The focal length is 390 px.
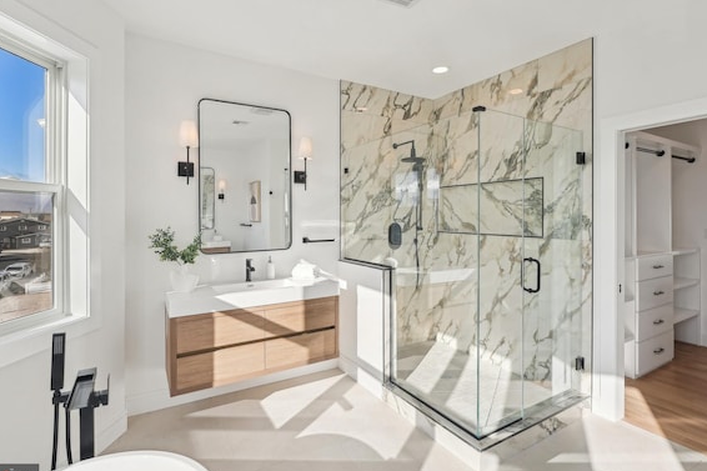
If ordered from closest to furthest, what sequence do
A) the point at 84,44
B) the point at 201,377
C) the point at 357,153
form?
the point at 84,44
the point at 201,377
the point at 357,153

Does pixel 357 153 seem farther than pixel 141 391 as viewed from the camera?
Yes

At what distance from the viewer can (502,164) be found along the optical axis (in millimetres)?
2920

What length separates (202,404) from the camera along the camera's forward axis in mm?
2998

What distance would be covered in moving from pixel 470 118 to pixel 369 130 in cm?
108

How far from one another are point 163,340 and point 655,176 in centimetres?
483

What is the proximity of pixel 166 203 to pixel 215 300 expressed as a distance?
2.79ft

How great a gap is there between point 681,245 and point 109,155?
5.60 meters

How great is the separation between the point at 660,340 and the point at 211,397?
4.06 m

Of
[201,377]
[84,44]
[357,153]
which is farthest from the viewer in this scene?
[357,153]

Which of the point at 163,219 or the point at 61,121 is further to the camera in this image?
the point at 163,219

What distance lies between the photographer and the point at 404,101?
13.5 feet

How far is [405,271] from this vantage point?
315 centimetres

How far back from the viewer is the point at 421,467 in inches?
88.7

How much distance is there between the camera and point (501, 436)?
2.36 meters

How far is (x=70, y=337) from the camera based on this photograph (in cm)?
223

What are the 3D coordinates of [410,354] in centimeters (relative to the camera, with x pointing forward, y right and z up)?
(322, 46, -97)

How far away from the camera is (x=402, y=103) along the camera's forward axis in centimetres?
411

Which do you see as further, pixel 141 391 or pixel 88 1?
pixel 141 391

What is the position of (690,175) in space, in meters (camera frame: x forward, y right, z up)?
(4.30, 3.72, 0.67)

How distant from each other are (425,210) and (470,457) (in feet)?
5.61

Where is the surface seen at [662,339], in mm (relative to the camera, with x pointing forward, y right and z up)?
(3727, 2930, -979)

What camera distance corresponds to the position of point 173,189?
2930 millimetres
